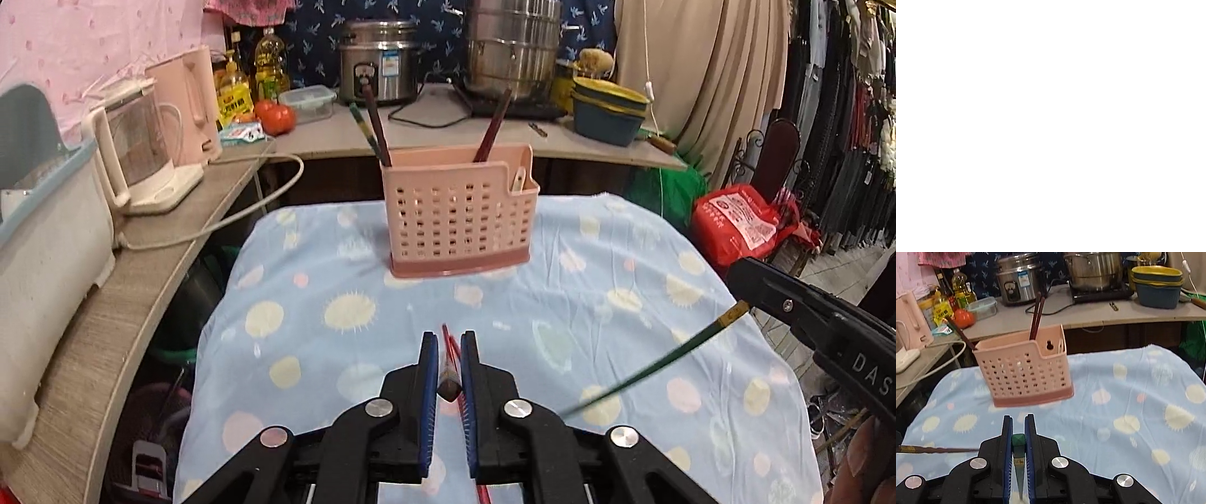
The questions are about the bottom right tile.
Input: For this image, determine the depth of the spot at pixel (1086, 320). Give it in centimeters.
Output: 72.2
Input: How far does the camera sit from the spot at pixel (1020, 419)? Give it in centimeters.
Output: 42.4
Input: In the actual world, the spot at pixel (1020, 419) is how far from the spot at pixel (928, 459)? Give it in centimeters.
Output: 21.6
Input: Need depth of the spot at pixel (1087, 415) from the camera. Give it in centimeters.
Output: 39.8
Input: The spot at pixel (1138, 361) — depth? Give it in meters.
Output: 0.467
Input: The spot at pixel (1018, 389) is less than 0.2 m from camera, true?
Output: No
